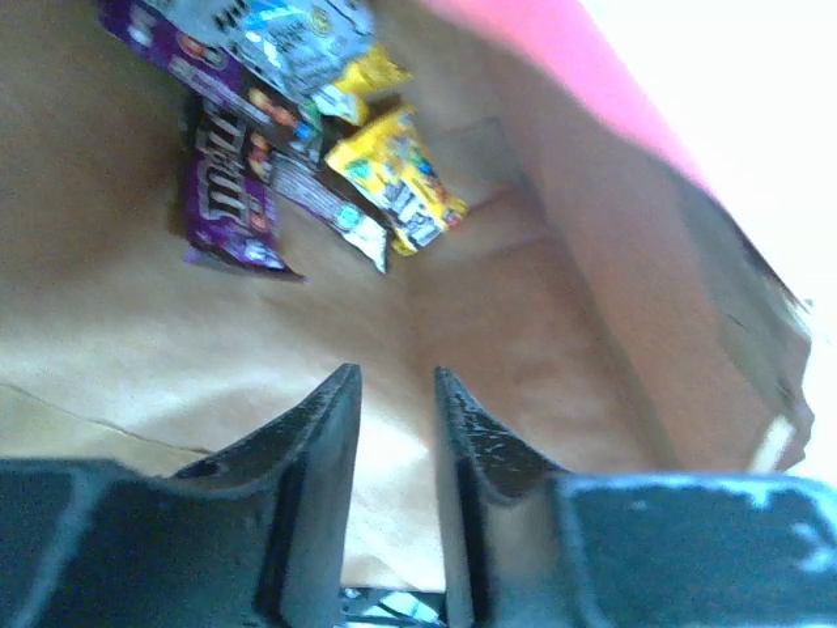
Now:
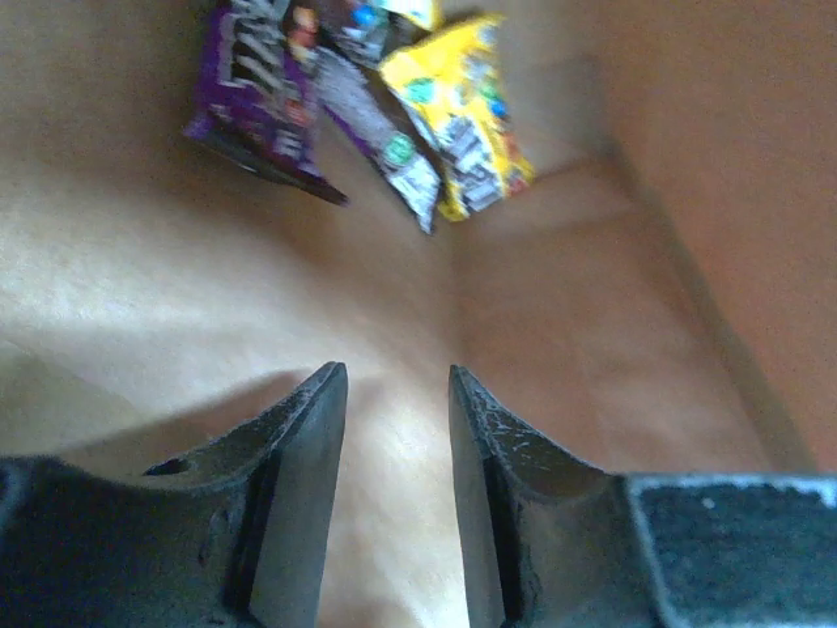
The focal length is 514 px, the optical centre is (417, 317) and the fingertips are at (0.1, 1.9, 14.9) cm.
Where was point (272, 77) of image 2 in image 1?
[239, 202]
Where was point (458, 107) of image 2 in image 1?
[390, 177]
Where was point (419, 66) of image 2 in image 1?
[355, 152]
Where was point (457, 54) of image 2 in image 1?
[383, 138]
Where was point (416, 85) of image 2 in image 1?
[355, 167]
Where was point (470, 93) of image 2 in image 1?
[398, 165]
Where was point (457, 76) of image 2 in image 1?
[386, 155]
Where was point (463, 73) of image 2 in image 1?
[391, 152]
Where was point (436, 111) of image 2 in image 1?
[373, 183]
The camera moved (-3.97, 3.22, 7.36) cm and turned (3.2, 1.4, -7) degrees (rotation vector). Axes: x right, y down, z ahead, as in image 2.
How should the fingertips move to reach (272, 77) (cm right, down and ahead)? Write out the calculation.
Match in image 1: (239, 202)
Lens distortion: small
With the camera's turn undone = (239, 202) rotated by (-3.2, -1.4, 7) degrees = (241, 209)
Disparity in y = 209 - 77 = 132 px
Pixels from centre = 209 - 317 = -108 px
Depth = (focal length × move down - pixels from centre × move ahead) / disparity = (514 × 3.22 - (-108) × 7.36) / 132 = (1655.08 - (-794.88)) / 132 = 2449.96 / 132 = 18.6 cm
Right of the camera = (x - centre x) × depth / focal length = (272 - 417) × 18.6 / 514 = -5.2 cm
Down from the camera = (y - centre y) × depth / focal length = (77 - 317) × 18.6 / 514 = -8.7 cm
Offset = (right, down, depth) - fingertips = (-5.2, -8.7, 18.6) - (0.1, 1.9, 14.9) = (-5.3, -10.6, 3.7) cm
Between the fingers? no
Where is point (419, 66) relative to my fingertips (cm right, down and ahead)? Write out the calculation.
Match in image 1: (355, 152)
Lens distortion: small
With the camera's turn undone = (355, 152) rotated by (-3.2, -1.4, 7) degrees = (362, 176)
Disparity in y = 176 - 66 = 110 px
Pixels from centre = 176 - 317 = -141 px
Depth = (focal length × move down - pixels from centre × move ahead) / disparity = (514 × 3.22 - (-141) × 7.36) / 110 = (1655.08 - (-1037.76)) / 110 = 2692.84 / 110 = 24.5 cm
Right of the camera = (x - centre x) × depth / focal length = (419 - 417) × 24.5 / 514 = 0.1 cm
Down from the camera = (y - centre y) × depth / focal length = (66 - 317) × 24.5 / 514 = -12.0 cm
Offset = (right, down, depth) - fingertips = (0.1, -12.0, 24.5) - (0.1, 1.9, 14.9) = (0.0, -13.9, 9.6) cm
Between the fingers? no
